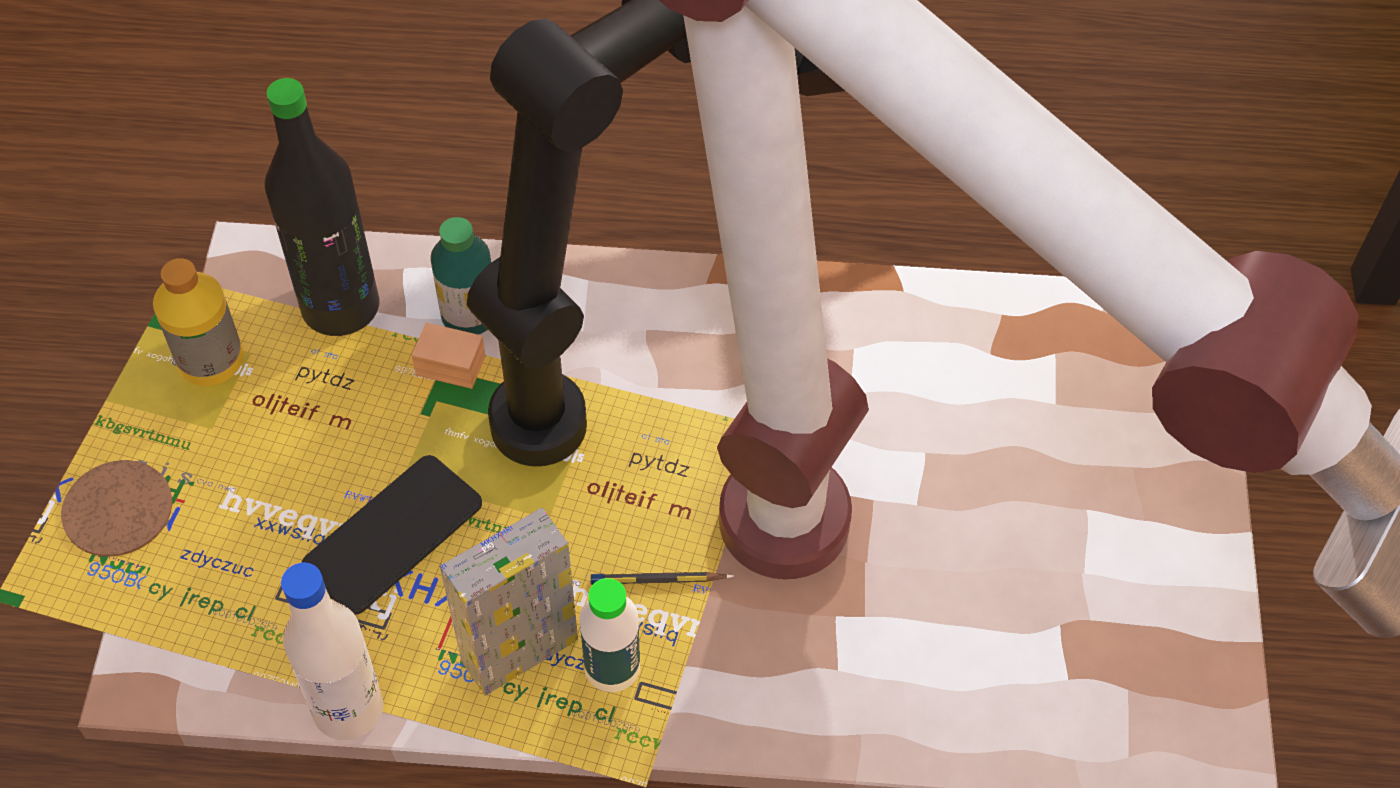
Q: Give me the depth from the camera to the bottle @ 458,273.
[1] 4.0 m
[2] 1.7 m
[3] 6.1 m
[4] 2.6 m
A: [2] 1.7 m
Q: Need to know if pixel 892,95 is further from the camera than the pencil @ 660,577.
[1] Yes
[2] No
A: [2] No
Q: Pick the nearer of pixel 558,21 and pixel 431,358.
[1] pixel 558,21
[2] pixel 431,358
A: [2] pixel 431,358
